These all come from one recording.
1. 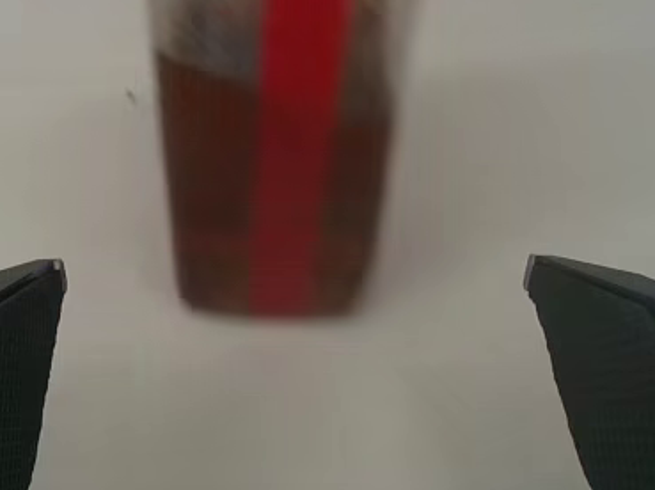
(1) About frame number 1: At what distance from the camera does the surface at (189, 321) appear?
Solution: approximately 141mm
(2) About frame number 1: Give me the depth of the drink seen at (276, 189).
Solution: approximately 127mm
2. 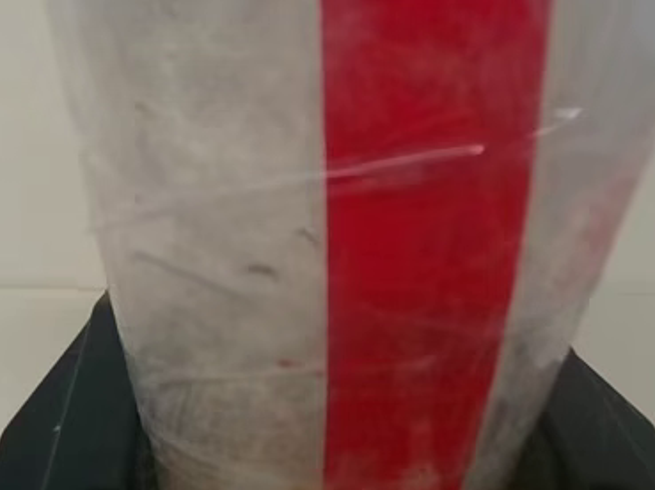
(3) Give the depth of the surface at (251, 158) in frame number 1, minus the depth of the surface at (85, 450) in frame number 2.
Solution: 64mm
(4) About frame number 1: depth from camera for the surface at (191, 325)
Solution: approximately 140mm
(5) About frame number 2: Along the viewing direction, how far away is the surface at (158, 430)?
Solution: approximately 64mm
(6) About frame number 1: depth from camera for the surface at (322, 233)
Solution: approximately 134mm
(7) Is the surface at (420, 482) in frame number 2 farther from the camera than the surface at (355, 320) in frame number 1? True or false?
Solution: false
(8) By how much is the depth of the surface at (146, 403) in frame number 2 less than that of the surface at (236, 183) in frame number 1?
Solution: 61mm
